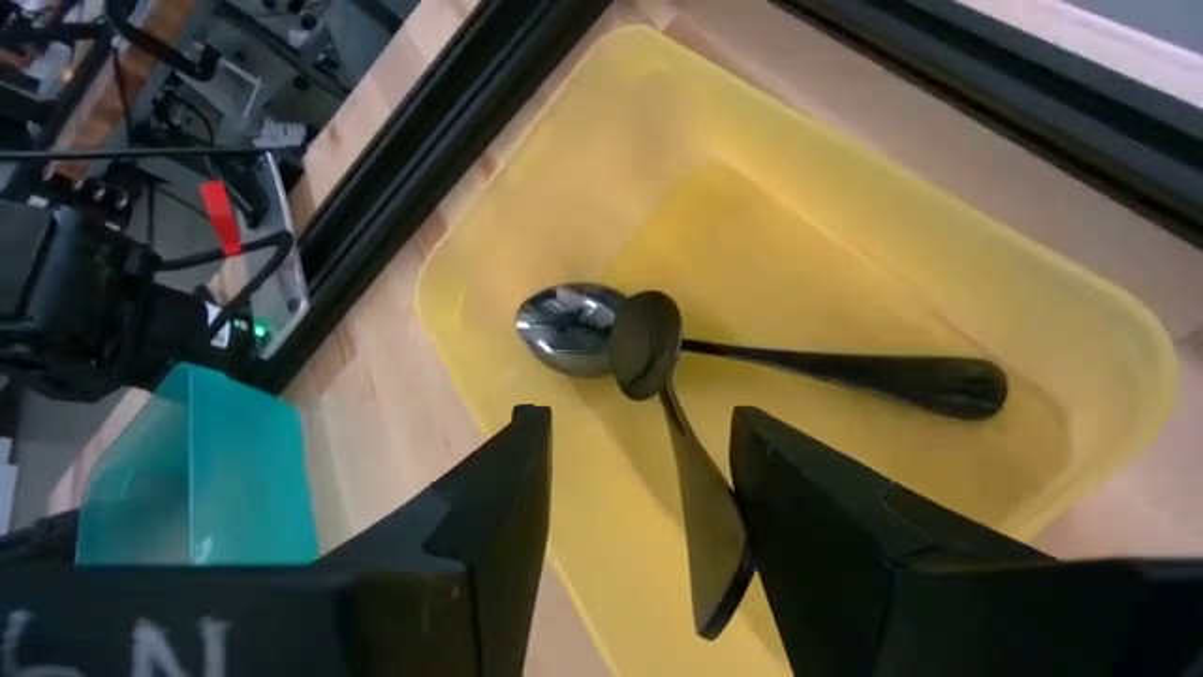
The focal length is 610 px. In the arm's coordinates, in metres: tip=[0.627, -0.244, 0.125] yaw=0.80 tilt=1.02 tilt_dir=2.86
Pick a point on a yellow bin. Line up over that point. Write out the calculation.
Yellow bin: at (673, 188)
Going straight down, the gripper lands at: (838, 525)
Offset right in the picture ~ -0.038 m
Offset up in the picture ~ 0.138 m
Picture right, in the arm's axes = (cos(yaw), sin(yaw)) = (cos(0.80), sin(0.80)) = (0.697, 0.717)
Picture up, in the arm's axes = (-sin(yaw), cos(yaw)) = (-0.717, 0.697)
Move = offset right * picture right + offset up * picture up = -0.038 * (0.697, 0.717) + 0.138 * (-0.717, 0.697) = (-0.125, 0.069) m
New position = tip + move = (0.627, -0.244) + (-0.125, 0.069) = (0.502, -0.175) m
Distance to move = sqrt((-0.125)**2 + 0.069**2) = 0.143 m
Already lined up (within 0.02 m)? 0.143 >= 0.02, so no
